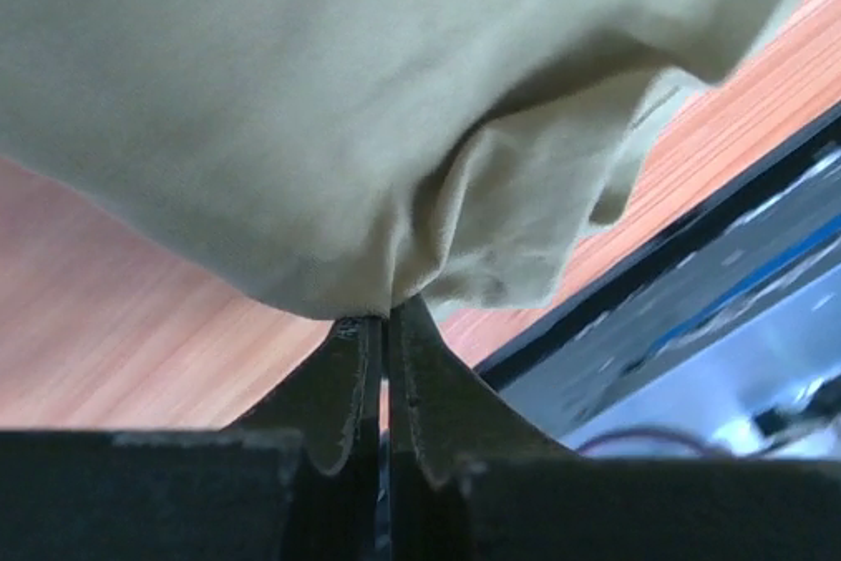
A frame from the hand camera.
Give the horizontal offset in the image from the fingertips to the olive cloth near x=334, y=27. I need it in cm.
That's 0.6 cm to the left.
How far away does the olive cloth sit from the point where this was shot, in cm?
Around 9.6 cm.
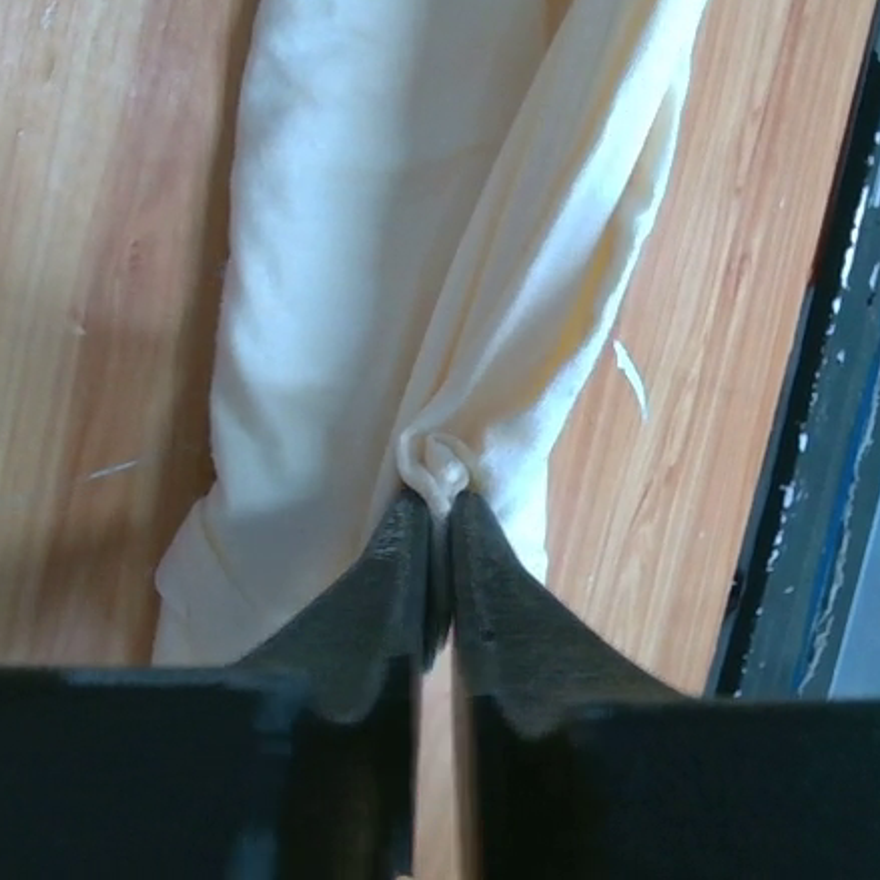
Give the horizontal offset in the image from the fingertips to the garment near x=472, y=43. I need it in cm.
That's 0.5 cm to the right.
How far away does the garment near x=472, y=43 sit from the point where this was shot, in cm?
Around 15.8 cm.
